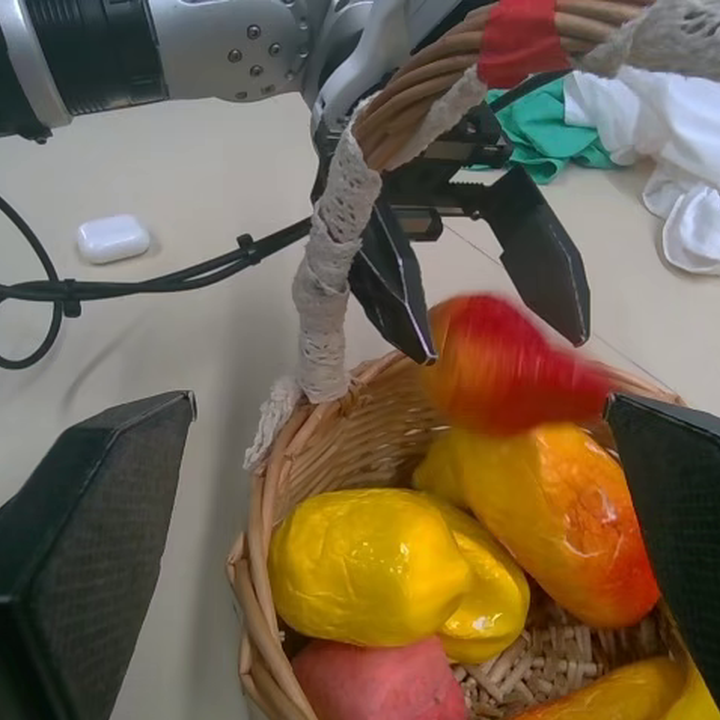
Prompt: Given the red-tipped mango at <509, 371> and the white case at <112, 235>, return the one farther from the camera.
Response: The white case.

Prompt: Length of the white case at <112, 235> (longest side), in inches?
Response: Approximately 2.0 inches.

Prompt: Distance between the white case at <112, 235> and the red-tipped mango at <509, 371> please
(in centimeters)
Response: Approximately 33.5 centimeters.

